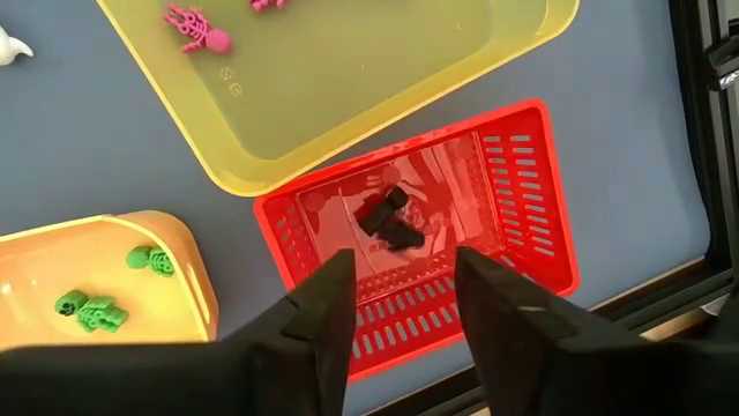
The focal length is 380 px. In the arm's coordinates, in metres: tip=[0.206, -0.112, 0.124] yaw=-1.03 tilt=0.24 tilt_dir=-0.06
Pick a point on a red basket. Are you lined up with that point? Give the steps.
Red basket: pixel (476, 171)
Where the gripper would land: (355, 203)
Gap right in the image ≈ 0.080 m
Gap up in the image ≈ 0.020 m
Image right, in the arm's axes = (cos(yaw), sin(yaw)) = (cos(-1.03), sin(-1.03)) = (0.515, -0.857)
Image up, in the arm's axes = (-sin(yaw), cos(yaw)) = (0.857, 0.515)
Move = gap right × image right + gap up × image up = 0.080 × (0.515, -0.857) + 0.020 × (0.857, 0.515) = (0.058, -0.058) m
Goal = tip + move = (0.206, -0.112) + (0.058, -0.058) = (0.264, -0.170) m
Length of the move = √(0.058² + (-0.058)²) = 0.082 m
Lined up (within 0.02 m)? 0.082 ≥ 0.02, so no
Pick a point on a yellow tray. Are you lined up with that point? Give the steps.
Yellow tray: pixel (337, 64)
Where the gripper would land: (355, 203)
Gap right in the image ≈ -0.011 m
Gap up in the image ≈ 0.082 m
Image right, in the arm's axes = (cos(yaw), sin(yaw)) = (cos(-1.03), sin(-1.03)) = (0.515, -0.857)
Image up, in the arm's axes = (-sin(yaw), cos(yaw)) = (0.857, 0.515)
Move = gap right × image right + gap up × image up = -0.011 × (0.515, -0.857) + 0.082 × (0.857, 0.515) = (0.065, 0.052) m
Goal = tip + move = (0.206, -0.112) + (0.065, 0.052) = (0.271, -0.060) m
Length of the move = √(0.065² + 0.052²) = 0.083 m
Lined up (within 0.02 m)? 0.083 ≥ 0.02, so no
